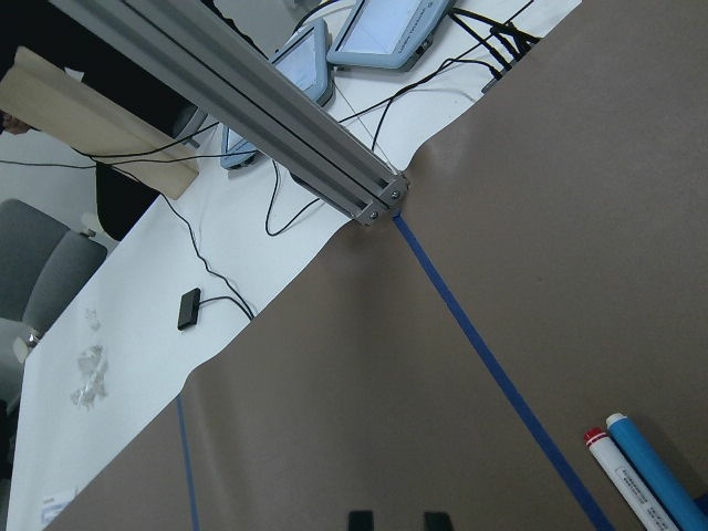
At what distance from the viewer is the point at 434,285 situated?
493 mm

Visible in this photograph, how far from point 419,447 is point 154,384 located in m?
0.692

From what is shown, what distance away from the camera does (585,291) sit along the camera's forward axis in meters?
0.397

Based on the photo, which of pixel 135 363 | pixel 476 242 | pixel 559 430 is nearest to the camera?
pixel 559 430

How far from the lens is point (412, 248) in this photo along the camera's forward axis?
20.78 inches

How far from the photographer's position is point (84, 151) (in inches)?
42.20

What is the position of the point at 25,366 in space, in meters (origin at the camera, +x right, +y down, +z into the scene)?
(-0.946, 0.297, 1.467)

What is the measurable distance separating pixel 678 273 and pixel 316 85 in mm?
725

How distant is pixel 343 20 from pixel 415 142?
0.397 m

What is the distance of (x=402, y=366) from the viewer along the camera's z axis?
48.2cm

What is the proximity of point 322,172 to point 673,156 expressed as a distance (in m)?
0.300

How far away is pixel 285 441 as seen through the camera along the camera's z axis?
0.543m

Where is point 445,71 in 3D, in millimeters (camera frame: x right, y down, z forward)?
(135, -286, 760)

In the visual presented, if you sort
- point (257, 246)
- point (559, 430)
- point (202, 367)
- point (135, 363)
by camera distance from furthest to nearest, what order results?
1. point (135, 363)
2. point (257, 246)
3. point (202, 367)
4. point (559, 430)

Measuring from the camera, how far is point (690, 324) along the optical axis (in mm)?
342

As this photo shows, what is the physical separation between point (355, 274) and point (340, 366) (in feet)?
0.336

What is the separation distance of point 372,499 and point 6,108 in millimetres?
991

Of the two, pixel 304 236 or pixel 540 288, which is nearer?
pixel 540 288

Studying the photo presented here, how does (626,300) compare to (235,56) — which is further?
(235,56)

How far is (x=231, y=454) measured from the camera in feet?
1.939

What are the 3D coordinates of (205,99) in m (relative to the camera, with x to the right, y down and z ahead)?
(-0.123, -0.135, 0.420)

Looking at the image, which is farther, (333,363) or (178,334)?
(178,334)

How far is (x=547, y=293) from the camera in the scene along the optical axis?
1.367 feet
